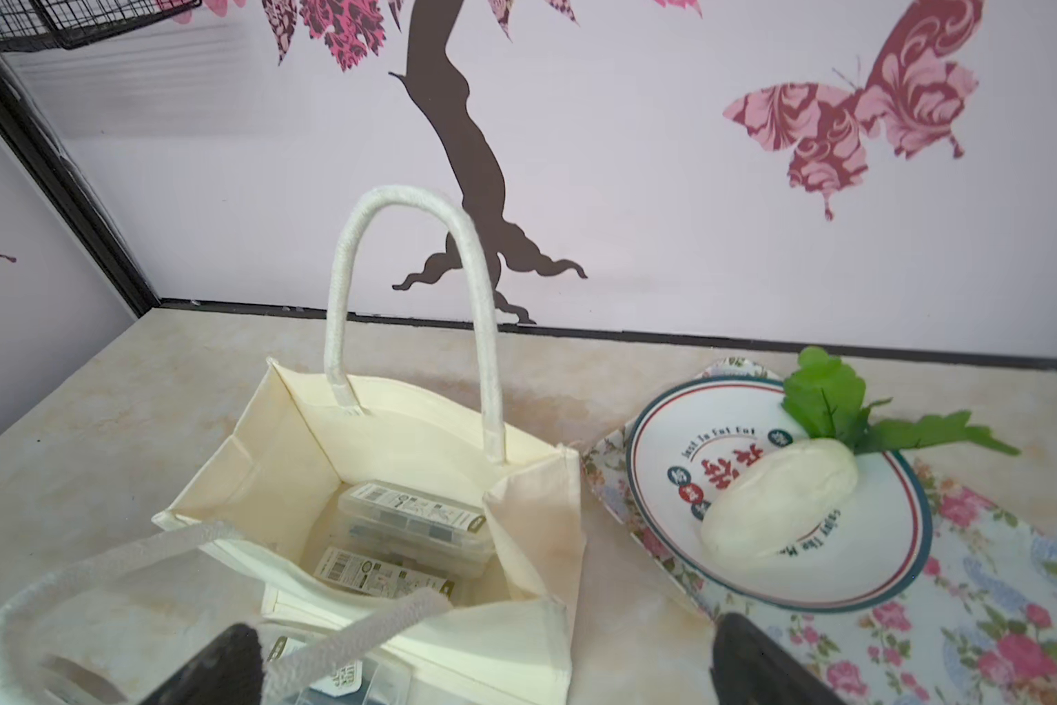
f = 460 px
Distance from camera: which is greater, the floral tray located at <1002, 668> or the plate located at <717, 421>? The plate
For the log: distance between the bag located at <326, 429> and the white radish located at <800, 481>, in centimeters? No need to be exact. 34 centimeters
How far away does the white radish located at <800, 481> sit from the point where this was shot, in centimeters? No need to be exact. 32 centimeters
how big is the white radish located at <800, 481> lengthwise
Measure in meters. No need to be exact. 0.12 meters
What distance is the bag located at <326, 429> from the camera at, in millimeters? 353 millimeters
